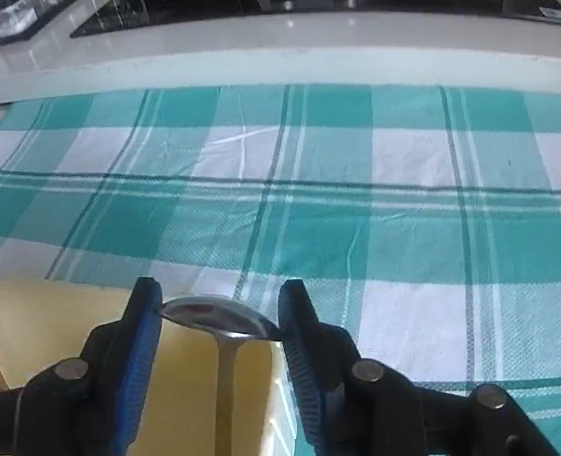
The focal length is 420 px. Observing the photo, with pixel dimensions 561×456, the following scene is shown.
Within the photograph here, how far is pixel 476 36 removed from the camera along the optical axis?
16.30 inches

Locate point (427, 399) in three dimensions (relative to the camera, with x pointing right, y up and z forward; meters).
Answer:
(0.031, -0.036, 0.080)

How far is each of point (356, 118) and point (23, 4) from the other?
2.080 feet

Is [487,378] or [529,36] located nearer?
[487,378]

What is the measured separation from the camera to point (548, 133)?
0.377 meters

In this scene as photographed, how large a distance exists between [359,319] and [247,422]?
164 mm

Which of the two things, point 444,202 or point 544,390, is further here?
point 444,202

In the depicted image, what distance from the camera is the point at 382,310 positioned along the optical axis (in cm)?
29.1

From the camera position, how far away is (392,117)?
0.414 meters

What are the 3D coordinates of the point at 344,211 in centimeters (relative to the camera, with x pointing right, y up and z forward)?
(5.3, 1.3, 35.1)

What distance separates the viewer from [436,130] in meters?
0.398

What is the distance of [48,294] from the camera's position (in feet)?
0.586

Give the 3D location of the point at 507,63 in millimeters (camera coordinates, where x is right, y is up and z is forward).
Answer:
(259, 170, 395)

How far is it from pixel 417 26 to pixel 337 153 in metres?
0.202

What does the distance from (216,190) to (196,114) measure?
0.124 meters

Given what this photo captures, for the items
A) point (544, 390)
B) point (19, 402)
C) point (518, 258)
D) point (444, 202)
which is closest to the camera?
point (19, 402)

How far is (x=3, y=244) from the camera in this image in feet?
1.199

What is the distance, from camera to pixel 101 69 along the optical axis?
1.578ft

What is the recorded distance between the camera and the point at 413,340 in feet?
0.897

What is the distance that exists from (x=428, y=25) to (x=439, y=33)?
0.022 meters

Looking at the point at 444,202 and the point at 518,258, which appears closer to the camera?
the point at 518,258

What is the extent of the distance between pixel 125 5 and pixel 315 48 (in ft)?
1.261

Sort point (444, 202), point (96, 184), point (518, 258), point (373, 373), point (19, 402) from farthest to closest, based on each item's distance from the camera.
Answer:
point (96, 184) > point (444, 202) > point (518, 258) > point (373, 373) > point (19, 402)
